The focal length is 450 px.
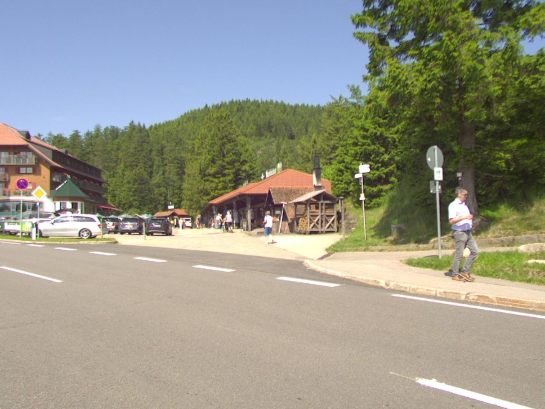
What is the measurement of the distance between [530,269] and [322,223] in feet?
69.1

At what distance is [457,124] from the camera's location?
49.8 feet

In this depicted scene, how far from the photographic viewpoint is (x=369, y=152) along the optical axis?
28.0 metres

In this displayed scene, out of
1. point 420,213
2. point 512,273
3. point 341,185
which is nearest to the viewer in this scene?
point 512,273

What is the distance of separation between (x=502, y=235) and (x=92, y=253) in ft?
44.7

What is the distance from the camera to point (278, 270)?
35.9 ft

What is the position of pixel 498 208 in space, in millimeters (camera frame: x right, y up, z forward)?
(7813, -125, 15617)

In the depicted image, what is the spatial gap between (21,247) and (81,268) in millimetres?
9148

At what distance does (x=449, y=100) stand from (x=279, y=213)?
25261 millimetres

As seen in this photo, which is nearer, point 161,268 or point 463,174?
point 161,268

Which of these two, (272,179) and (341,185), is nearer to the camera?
(341,185)

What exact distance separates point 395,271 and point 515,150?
8412mm

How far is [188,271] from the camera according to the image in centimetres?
1071

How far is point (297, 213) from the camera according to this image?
34.2m

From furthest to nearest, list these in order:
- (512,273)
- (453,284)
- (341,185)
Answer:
(341,185)
(512,273)
(453,284)

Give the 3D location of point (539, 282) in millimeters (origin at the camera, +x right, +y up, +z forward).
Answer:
(5108, -1455, 8649)

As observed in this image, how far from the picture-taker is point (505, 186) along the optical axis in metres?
15.8

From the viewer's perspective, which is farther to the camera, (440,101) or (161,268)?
(440,101)

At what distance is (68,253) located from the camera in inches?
614

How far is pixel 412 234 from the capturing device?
17658 millimetres

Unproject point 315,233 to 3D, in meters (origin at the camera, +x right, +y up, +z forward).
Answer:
(2.97, -1.97, 31.08)

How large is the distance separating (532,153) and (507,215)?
209cm

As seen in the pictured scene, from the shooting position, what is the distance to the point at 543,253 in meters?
9.73
